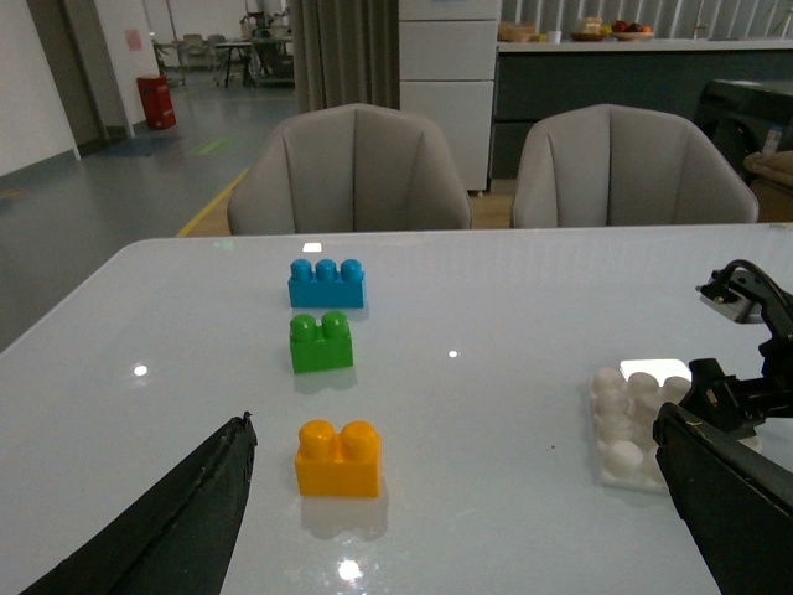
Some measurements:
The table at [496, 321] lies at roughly 0.618 m from the camera.
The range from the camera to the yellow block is 0.369 m.
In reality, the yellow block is 0.064 m wide.
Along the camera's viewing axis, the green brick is 0.512 m out.
